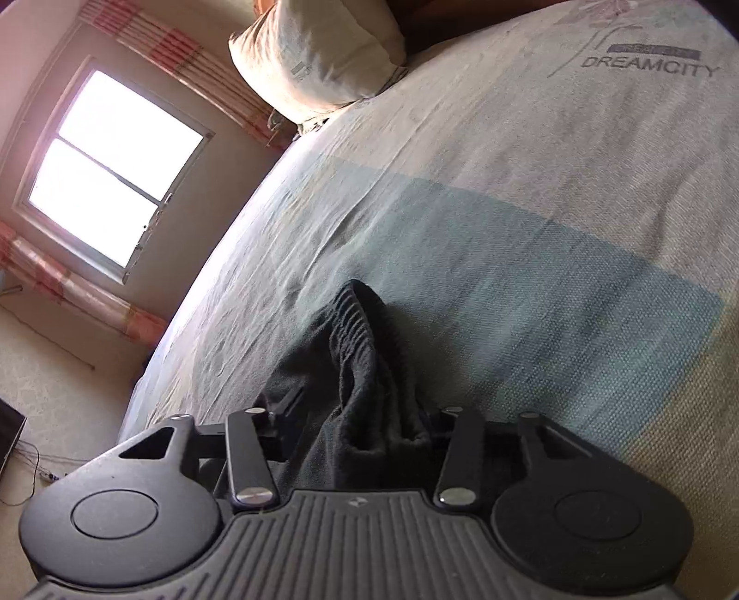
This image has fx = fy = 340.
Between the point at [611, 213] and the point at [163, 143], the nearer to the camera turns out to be the point at [611, 213].
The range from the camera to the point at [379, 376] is 12cm.
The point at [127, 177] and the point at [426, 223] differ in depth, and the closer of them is the point at [426, 223].
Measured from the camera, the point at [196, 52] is 160cm away.
